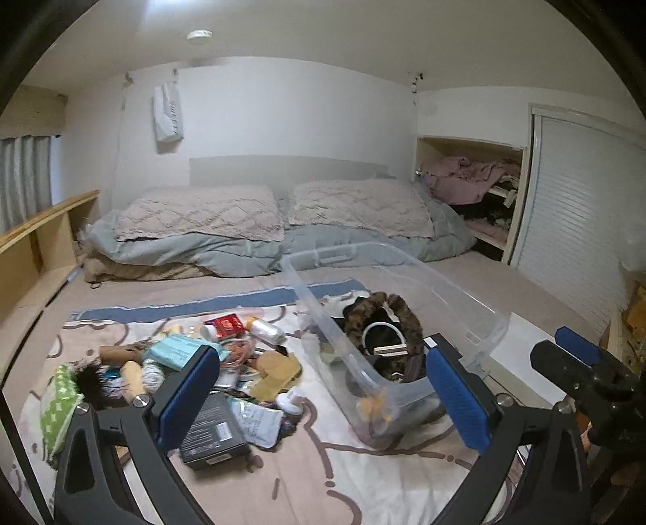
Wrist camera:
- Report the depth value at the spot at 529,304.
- About 0.689 meters.
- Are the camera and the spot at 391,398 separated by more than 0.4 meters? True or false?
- False.
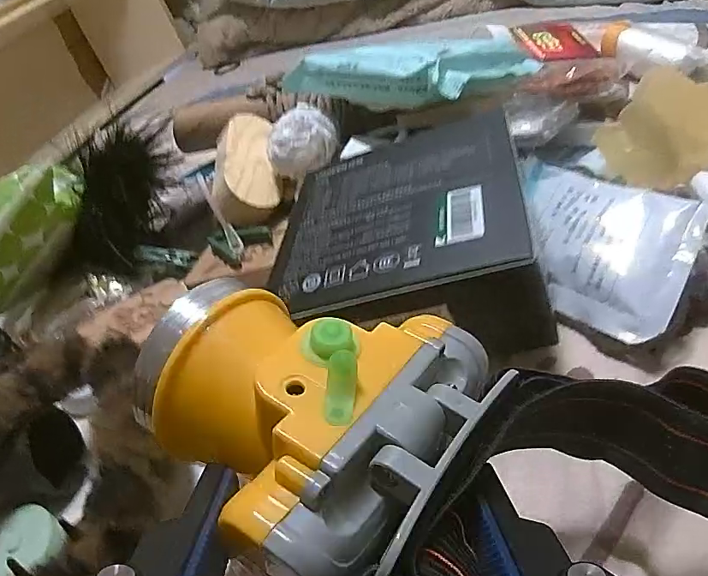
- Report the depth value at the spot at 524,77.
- About 0.279 meters.
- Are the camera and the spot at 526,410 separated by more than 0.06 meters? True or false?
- True.
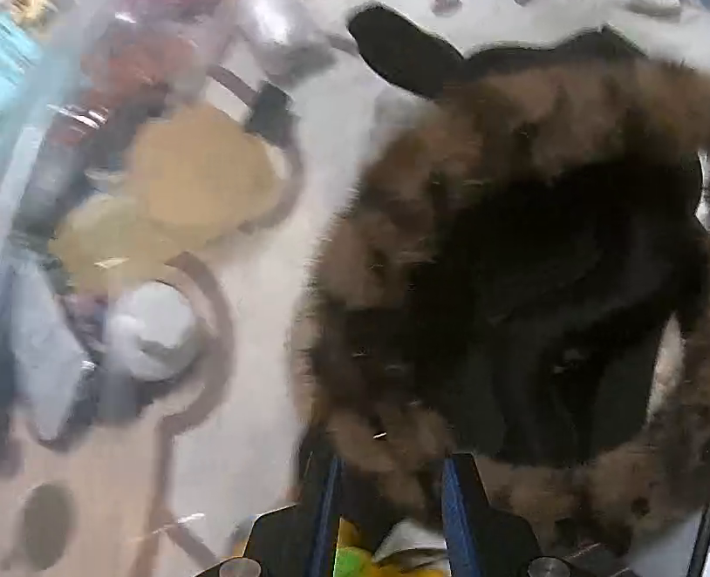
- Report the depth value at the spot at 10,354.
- About 0.261 meters.
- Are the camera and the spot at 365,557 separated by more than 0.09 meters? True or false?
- True.
